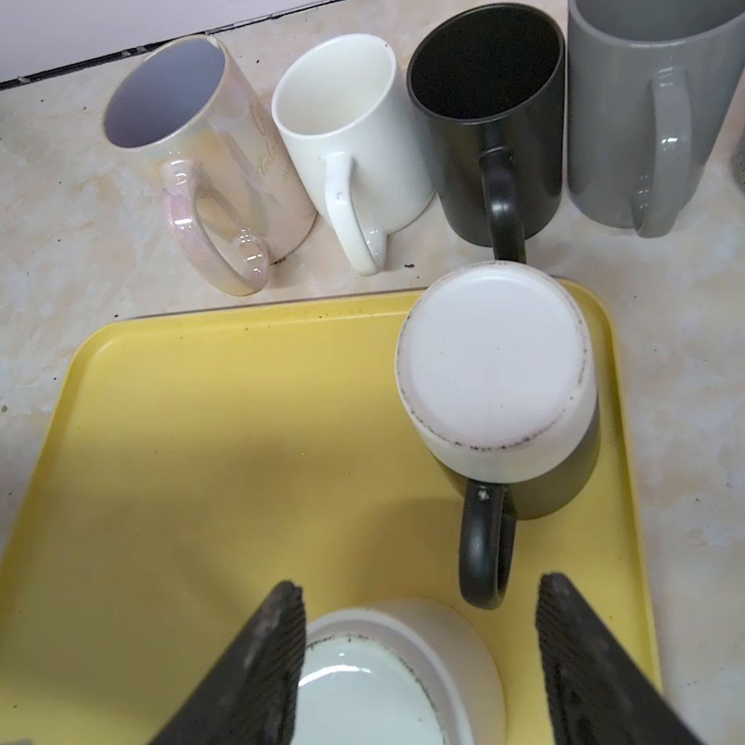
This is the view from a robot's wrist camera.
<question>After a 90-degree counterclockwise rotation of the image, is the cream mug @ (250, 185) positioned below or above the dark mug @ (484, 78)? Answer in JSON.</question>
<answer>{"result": "below"}</answer>
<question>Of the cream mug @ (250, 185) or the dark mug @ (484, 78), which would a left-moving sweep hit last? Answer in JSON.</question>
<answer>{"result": "the cream mug"}</answer>
